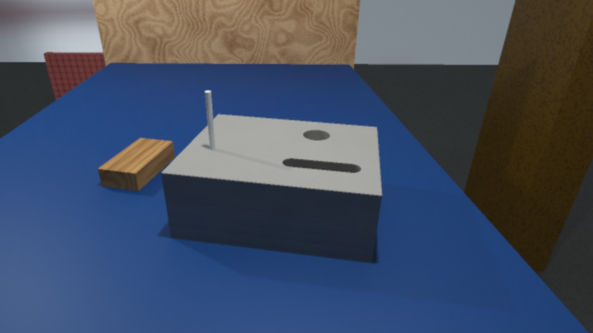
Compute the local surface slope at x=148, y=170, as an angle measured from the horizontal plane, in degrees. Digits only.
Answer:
90
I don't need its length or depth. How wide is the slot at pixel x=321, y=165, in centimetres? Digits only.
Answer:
1.6
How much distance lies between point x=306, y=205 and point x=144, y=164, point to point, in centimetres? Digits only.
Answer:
20.7
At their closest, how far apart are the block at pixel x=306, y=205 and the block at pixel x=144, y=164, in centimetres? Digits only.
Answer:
6.4
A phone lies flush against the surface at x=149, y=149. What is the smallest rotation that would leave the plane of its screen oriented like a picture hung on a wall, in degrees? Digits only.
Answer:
90
